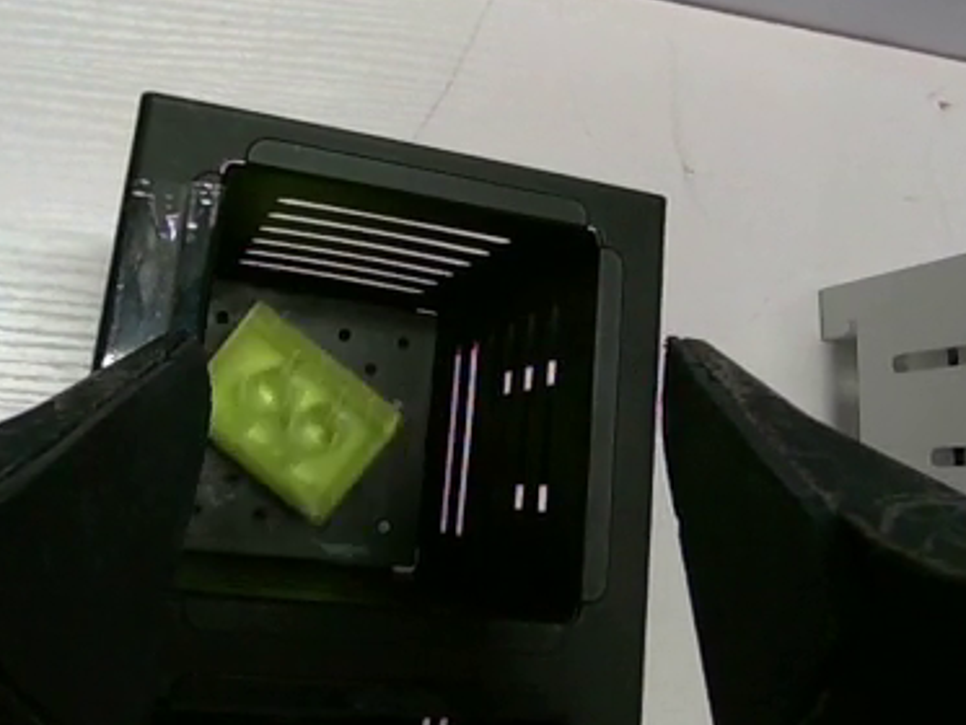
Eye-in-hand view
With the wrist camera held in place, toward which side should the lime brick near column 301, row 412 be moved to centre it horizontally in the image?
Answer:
right
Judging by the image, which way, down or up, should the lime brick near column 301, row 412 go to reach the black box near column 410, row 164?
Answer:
up
